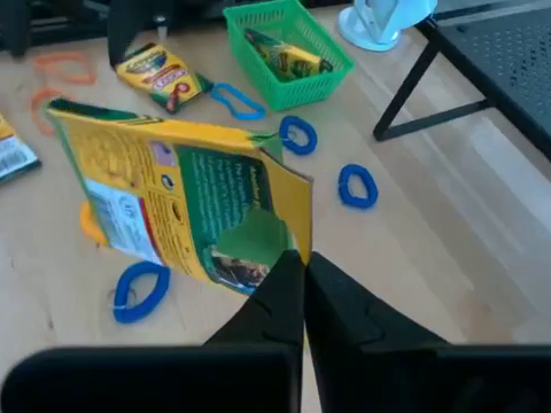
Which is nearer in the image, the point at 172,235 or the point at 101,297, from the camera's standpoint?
the point at 172,235

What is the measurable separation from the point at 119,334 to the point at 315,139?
294 mm

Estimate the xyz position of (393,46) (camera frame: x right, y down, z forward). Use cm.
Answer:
(18.5, -25.2, 58.5)

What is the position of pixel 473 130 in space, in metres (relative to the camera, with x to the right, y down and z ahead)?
(0.275, -0.106, 0.520)

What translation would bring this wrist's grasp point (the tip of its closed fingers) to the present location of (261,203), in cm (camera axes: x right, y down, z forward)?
(-1.3, -1.9, 0.4)

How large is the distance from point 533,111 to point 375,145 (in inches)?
7.38

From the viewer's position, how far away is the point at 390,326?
0.211 ft

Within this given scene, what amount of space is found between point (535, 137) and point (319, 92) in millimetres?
249

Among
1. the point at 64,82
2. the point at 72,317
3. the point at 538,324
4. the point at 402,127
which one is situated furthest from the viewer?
the point at 402,127

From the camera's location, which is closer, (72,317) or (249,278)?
(249,278)

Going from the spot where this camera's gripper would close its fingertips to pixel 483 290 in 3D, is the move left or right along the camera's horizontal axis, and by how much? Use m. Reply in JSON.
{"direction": "right", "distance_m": 0.206}

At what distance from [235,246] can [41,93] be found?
0.415 meters

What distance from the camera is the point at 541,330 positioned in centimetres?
37.3

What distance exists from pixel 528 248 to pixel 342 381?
0.451 meters

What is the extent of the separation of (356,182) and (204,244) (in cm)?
32.4

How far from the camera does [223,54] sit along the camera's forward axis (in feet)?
1.669

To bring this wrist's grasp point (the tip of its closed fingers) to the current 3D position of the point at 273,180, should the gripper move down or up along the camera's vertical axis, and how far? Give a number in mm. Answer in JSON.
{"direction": "up", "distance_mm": 25}

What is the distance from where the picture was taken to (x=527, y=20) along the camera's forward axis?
0.384 metres

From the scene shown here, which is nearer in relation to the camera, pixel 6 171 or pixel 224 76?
pixel 6 171

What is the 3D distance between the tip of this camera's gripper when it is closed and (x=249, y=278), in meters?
0.029

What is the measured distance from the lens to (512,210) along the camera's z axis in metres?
0.453

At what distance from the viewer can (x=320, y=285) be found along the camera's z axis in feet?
0.272

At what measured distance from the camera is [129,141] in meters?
0.124

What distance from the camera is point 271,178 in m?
0.107

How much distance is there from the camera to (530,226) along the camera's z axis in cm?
44.5

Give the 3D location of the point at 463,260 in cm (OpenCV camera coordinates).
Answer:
(20.1, 5.8, 40.1)

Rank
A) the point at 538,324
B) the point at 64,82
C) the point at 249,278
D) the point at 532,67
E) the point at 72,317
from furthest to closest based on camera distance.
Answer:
the point at 64,82
the point at 538,324
the point at 532,67
the point at 72,317
the point at 249,278
